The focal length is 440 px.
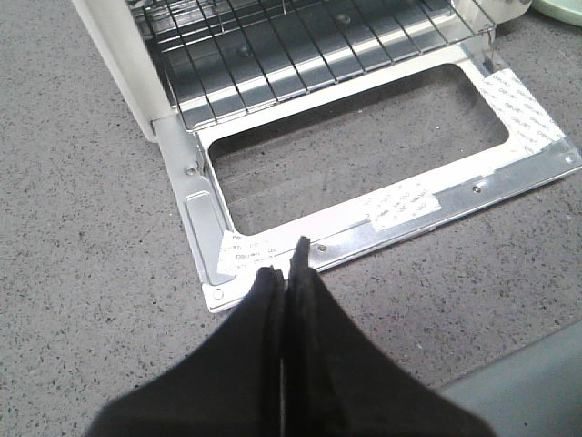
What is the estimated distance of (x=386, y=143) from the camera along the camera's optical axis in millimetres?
383

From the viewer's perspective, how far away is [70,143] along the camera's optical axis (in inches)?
15.77

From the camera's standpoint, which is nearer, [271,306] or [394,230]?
[271,306]

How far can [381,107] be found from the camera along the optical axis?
1.320 ft

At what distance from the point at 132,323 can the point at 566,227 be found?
1.068ft

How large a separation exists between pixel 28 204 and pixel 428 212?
318 millimetres

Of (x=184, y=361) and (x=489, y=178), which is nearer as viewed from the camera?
(x=184, y=361)

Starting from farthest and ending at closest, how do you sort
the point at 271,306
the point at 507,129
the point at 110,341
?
the point at 507,129 → the point at 110,341 → the point at 271,306

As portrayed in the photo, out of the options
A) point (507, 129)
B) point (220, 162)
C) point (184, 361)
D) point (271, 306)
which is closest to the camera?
point (184, 361)

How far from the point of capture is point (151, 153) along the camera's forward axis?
39.1 cm

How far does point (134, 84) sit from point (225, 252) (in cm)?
13.2

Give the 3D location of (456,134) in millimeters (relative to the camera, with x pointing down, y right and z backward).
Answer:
(-55, 141, -383)

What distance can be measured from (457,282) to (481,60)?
185mm

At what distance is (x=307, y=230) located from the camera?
309mm

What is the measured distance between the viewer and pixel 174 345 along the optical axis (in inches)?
12.13

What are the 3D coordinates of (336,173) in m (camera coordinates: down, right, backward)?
(-0.021, 0.038, -0.371)

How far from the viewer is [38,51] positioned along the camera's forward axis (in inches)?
18.23

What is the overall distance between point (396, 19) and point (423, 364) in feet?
0.939

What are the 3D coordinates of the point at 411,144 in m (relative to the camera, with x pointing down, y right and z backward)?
(-0.046, 0.102, -0.381)

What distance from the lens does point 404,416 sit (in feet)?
0.193

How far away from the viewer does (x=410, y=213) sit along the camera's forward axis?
309 millimetres

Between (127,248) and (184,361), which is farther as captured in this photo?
(127,248)

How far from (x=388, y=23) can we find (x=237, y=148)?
0.569 ft
